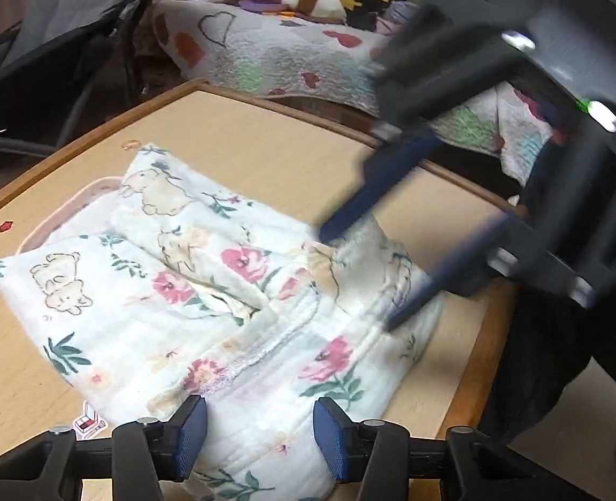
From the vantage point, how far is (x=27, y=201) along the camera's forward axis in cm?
26.8

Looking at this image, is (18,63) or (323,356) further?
(18,63)

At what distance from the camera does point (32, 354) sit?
17.7 cm

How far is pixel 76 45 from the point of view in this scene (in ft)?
1.887

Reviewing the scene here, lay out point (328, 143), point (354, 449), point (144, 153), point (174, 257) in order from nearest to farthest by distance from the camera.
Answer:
point (354, 449) → point (174, 257) → point (144, 153) → point (328, 143)

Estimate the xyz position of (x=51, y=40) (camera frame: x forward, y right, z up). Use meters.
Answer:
(0.542, -0.433, 0.399)

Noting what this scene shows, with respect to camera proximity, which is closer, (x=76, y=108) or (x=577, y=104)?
(x=577, y=104)

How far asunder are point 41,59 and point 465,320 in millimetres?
719

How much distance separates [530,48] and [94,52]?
739 mm

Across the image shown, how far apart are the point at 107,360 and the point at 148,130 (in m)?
0.253

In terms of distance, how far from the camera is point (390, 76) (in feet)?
0.474

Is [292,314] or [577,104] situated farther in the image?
[292,314]

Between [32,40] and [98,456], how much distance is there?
112.8 centimetres

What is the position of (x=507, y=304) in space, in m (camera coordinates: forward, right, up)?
(0.247, 0.135, -0.031)

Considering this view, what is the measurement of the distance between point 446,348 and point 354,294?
6.6 centimetres

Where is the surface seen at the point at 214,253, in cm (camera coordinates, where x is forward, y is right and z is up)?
(21.1, -5.0, -0.1)

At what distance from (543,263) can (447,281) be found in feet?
0.108

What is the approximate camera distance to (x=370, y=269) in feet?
0.658

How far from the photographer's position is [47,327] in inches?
6.92

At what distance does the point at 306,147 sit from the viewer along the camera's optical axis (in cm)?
34.2

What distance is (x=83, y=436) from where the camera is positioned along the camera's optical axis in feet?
0.484

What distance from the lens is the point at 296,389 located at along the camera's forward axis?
0.165 metres

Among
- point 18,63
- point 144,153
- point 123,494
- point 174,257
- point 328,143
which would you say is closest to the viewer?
point 123,494
